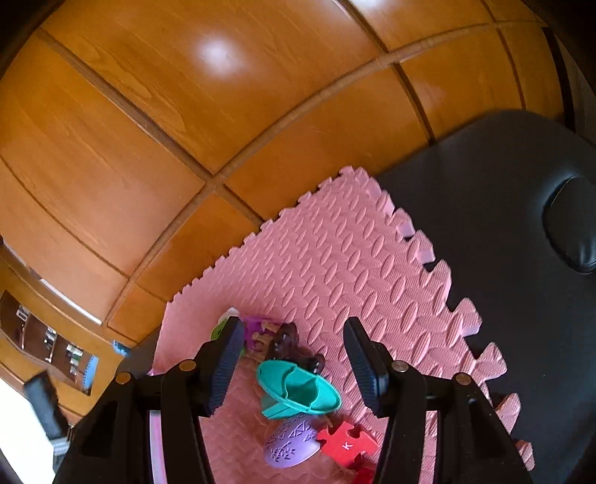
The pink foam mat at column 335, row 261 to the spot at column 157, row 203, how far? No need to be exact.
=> 14 inches
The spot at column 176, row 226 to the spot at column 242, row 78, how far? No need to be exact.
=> 12 inches
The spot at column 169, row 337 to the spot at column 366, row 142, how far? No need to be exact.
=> 22 inches
